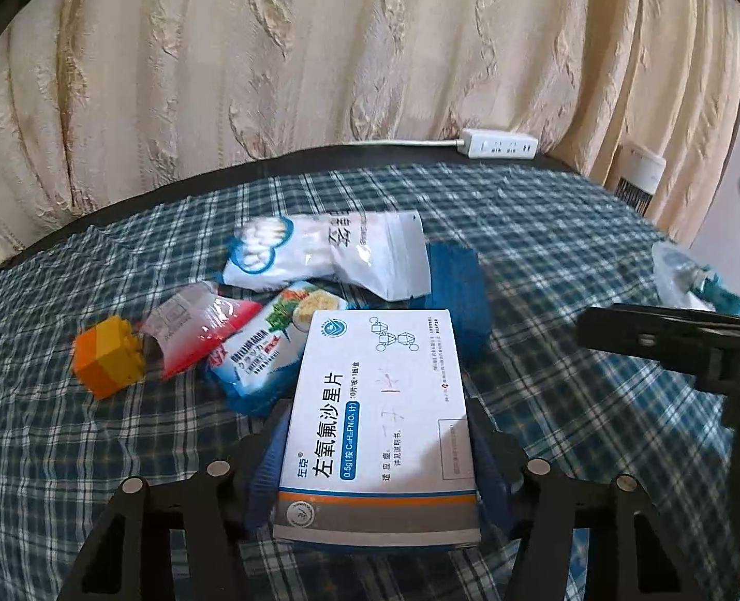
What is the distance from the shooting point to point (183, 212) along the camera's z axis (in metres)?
0.312

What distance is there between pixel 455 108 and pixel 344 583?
0.581m

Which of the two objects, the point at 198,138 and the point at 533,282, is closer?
the point at 533,282

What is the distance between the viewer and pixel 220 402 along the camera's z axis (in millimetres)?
154

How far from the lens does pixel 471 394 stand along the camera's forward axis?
0.533 feet

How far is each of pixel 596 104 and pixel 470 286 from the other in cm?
59.8

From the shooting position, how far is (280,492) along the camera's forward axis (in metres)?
0.085

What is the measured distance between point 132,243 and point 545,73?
67.4cm

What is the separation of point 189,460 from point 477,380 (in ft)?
0.533

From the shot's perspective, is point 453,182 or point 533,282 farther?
point 453,182

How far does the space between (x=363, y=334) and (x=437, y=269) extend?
9.1 cm

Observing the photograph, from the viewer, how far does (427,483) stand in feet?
0.281

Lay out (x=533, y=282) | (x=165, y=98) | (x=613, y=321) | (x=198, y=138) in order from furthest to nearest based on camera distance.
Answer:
1. (x=198, y=138)
2. (x=165, y=98)
3. (x=533, y=282)
4. (x=613, y=321)

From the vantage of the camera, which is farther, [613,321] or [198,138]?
[198,138]

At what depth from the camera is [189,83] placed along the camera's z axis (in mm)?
288

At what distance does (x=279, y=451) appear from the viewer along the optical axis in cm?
9.2

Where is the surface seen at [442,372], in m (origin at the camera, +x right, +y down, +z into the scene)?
(0.028, 0.028, 0.119)

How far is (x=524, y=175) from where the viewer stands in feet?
1.442

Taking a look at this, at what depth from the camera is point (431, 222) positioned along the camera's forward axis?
29.7 cm

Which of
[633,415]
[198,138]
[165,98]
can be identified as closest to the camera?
[633,415]

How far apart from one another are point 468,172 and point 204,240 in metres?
0.350

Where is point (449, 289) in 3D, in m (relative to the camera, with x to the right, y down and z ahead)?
(0.049, -0.007, 0.192)

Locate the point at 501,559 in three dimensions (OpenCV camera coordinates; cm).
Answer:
(5.7, 11.3, 9.7)
